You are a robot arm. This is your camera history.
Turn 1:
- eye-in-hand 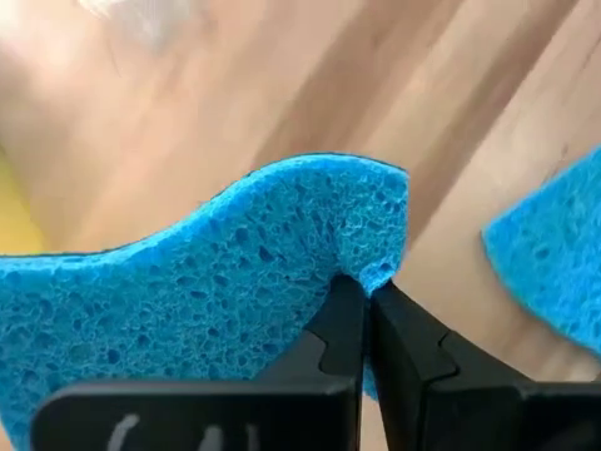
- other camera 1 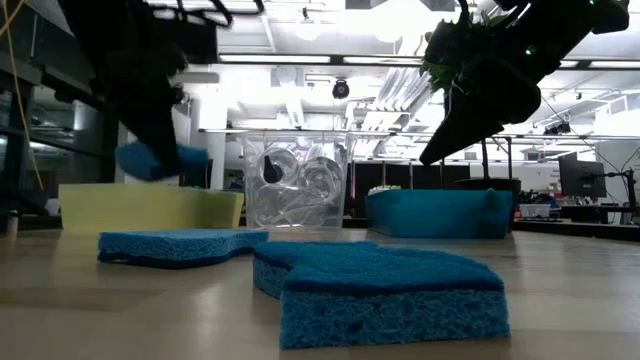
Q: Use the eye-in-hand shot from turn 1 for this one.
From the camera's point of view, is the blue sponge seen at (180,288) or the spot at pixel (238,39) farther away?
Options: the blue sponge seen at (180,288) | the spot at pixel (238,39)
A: the spot at pixel (238,39)
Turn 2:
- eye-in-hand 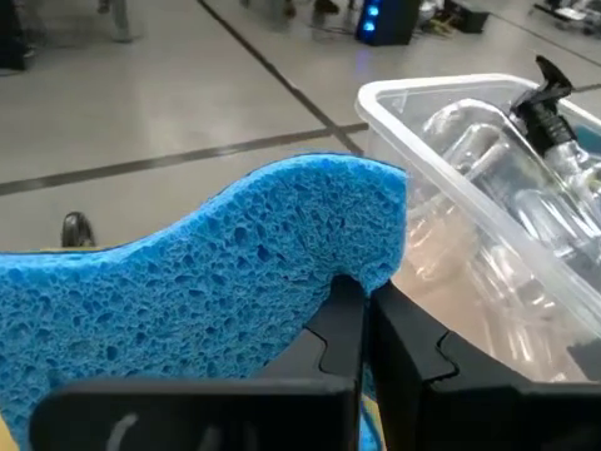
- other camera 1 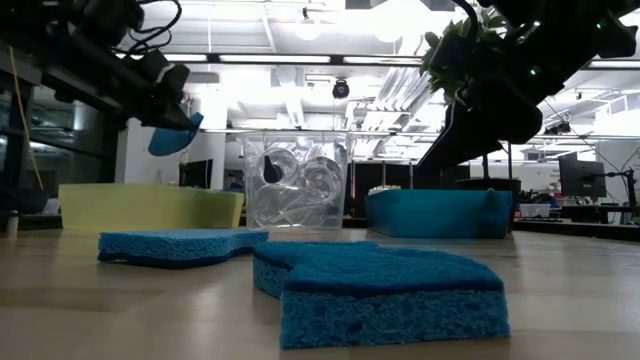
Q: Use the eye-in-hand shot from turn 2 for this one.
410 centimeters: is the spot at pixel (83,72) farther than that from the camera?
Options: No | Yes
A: No
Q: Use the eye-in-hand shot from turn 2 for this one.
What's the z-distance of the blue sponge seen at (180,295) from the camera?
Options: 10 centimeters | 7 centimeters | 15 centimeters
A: 10 centimeters
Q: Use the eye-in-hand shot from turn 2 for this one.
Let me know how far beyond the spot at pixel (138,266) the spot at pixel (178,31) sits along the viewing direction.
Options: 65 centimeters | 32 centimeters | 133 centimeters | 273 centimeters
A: 273 centimeters
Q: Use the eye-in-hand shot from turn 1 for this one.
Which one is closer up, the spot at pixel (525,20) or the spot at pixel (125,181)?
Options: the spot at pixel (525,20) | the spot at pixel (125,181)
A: the spot at pixel (525,20)
